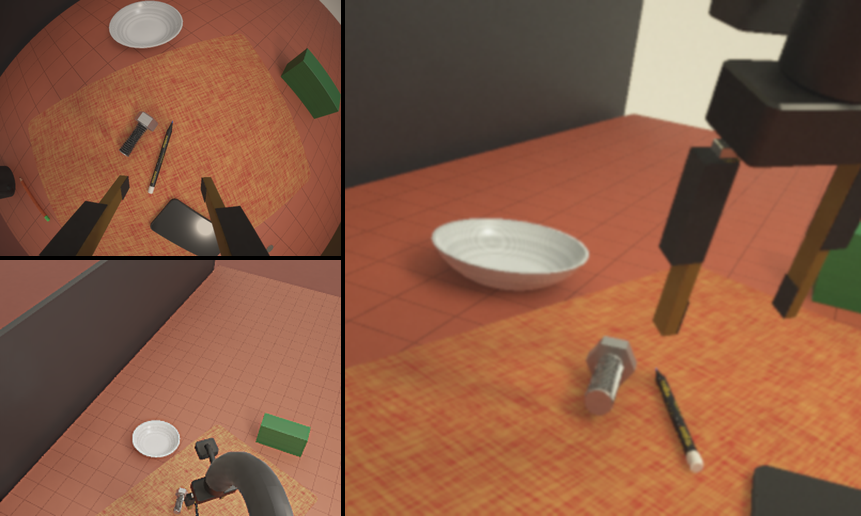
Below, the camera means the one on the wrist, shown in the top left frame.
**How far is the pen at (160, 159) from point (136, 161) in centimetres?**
~4.1cm.

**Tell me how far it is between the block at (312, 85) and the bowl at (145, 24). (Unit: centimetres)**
~38.3cm.

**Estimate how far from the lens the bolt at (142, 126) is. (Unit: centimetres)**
~23.4cm.

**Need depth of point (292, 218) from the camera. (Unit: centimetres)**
~24.2cm.

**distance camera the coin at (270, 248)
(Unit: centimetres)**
~22.7cm.

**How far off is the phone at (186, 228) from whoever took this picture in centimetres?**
~22.4cm.

